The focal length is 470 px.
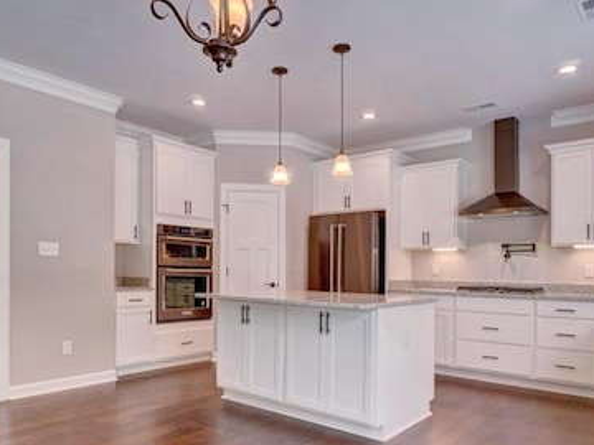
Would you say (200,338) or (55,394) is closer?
(55,394)

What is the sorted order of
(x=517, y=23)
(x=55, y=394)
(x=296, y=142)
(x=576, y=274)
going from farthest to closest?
(x=296, y=142) → (x=576, y=274) → (x=55, y=394) → (x=517, y=23)

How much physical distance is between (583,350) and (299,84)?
349 centimetres

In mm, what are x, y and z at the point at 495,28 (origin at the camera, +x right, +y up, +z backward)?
(1345, 1294, -3283)

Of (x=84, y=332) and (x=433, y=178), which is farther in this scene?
(x=433, y=178)

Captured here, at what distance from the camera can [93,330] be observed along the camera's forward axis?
441 centimetres

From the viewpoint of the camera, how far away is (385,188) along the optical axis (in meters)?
5.57

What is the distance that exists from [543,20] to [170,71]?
2817 mm

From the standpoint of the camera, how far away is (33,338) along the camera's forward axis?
3990 mm

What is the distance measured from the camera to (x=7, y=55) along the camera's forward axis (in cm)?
382

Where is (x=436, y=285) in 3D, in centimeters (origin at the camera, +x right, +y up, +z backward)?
(170, -79, -562)

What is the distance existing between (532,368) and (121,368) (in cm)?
406

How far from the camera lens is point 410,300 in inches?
128

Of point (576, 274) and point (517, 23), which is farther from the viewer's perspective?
point (576, 274)

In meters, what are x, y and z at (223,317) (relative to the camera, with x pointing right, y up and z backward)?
(-0.62, -0.81, -3.89)

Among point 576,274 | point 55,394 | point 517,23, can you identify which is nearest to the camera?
point 517,23

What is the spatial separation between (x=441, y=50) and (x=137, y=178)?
3379mm

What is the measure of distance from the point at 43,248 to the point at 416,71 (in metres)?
3.55

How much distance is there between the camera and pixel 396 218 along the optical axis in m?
5.58

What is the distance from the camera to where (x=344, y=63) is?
387cm

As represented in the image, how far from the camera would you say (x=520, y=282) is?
5.04 metres

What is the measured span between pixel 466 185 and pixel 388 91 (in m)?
1.69

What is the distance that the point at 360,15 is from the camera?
123 inches
